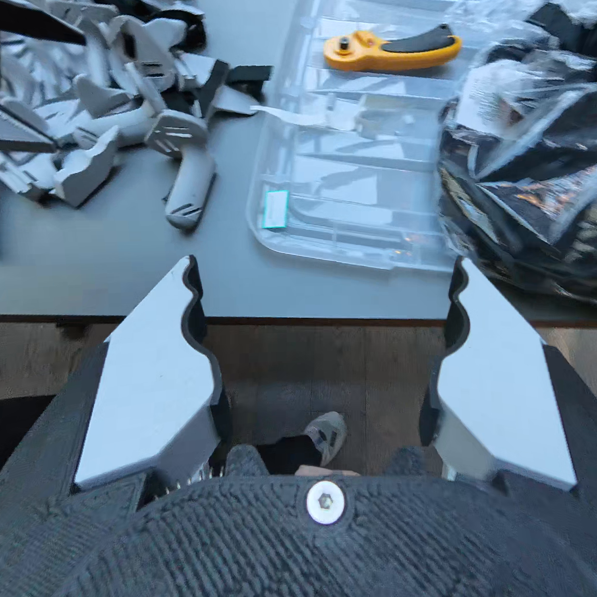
Query: How far away from the viewer does the surface at (421, 42) sit?
Result: roughly 353 millimetres
Query: How far into the scene is the surface at (333, 421), counting from the camera?
Result: roughly 906 millimetres
Query: What depth would a depth sensor at the camera report for the surface at (184, 97)?
Result: roughly 368 millimetres
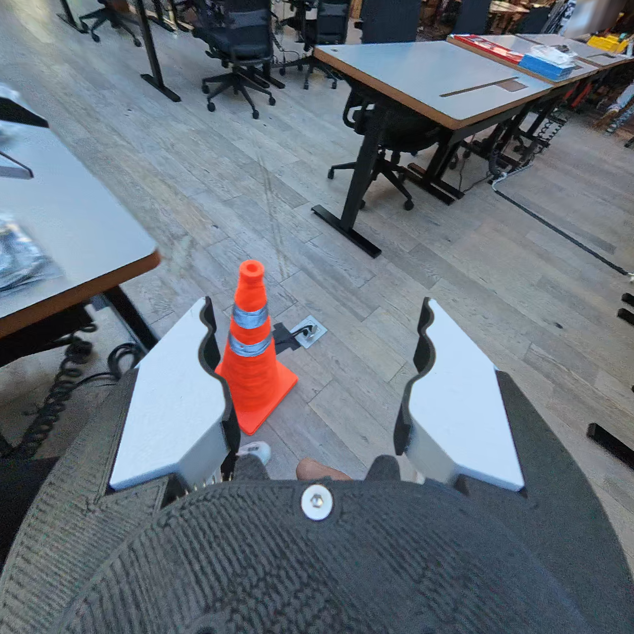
Query: How far away from the viewer does the surface at (257, 119) sit?
Result: roughly 2467 millimetres
Query: How far into the scene is the surface at (145, 208), counting from the camera?
Result: roughly 1593 millimetres
Query: What depth would a depth sensor at the camera report for the surface at (165, 37)?
Result: roughly 3278 millimetres
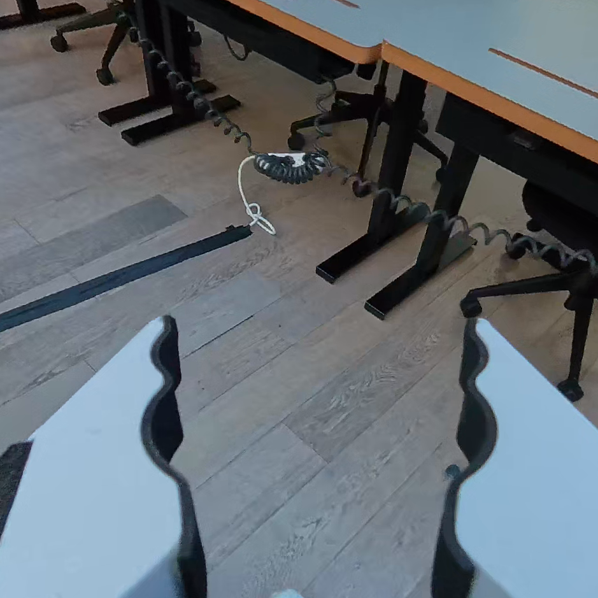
Query: How far away from the viewer does the surface at (469, 490) sit?
Result: roughly 76 millimetres
Query: How far into the scene is the surface at (35, 85), counting from the camera?
Result: roughly 2446 millimetres
Query: What depth would a depth sensor at the camera report for the surface at (171, 556)?
Result: roughly 67 millimetres
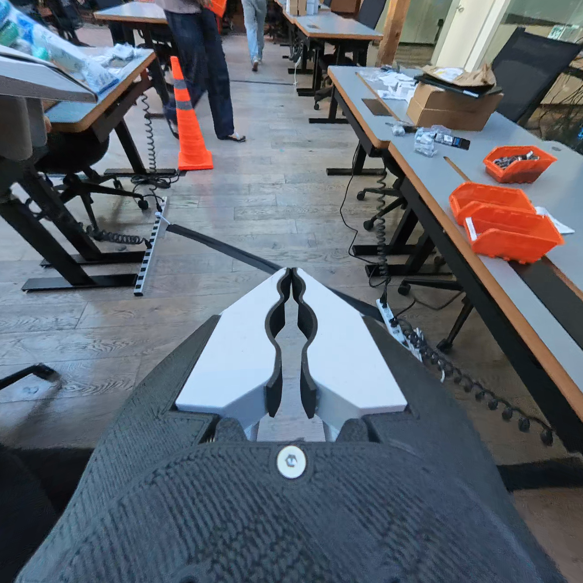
Query: How far away from the viewer does the surface at (245, 261) sit?
Result: roughly 1543 millimetres
Query: How far into the scene is the surface at (203, 349), counting from the camera?
Result: roughly 80 millimetres
Query: What depth would a depth sensor at the camera report for the surface at (63, 325)?
Result: roughly 1223 millimetres
